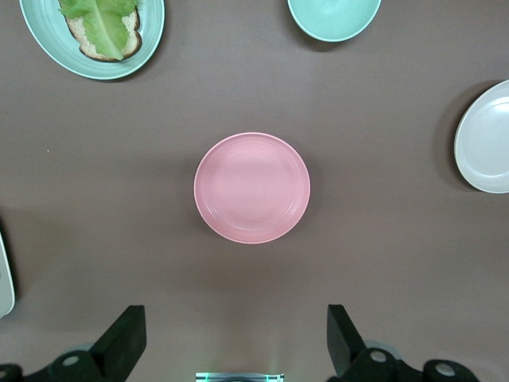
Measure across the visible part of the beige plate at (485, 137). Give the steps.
Actual span ≈ 16.7 cm
Edge pixels: (481, 95), (481, 190)
Apparent span = 190 - 95 = 95 px
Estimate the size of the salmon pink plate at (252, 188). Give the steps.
Actual span ≈ 20.1 cm
Edge pixels: (193, 188), (310, 188)
Apparent span = 310 - 193 = 117 px
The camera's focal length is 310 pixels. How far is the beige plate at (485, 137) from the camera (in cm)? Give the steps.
Depth = focal length × actual span / apparent span = 310 × 16.7 / 95 = 54.5 cm
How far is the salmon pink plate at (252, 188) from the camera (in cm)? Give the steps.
Depth = focal length × actual span / apparent span = 310 × 20.1 / 117 = 53.3 cm
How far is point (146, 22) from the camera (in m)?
0.461
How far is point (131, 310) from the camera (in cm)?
14.2
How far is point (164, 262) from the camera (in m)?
0.588
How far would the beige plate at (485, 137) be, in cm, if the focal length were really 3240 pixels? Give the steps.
Depth = focal length × actual span / apparent span = 3240 × 16.7 / 95 = 569.6 cm
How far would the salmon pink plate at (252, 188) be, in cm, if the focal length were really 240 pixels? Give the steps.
Depth = focal length × actual span / apparent span = 240 × 20.1 / 117 = 41.2 cm
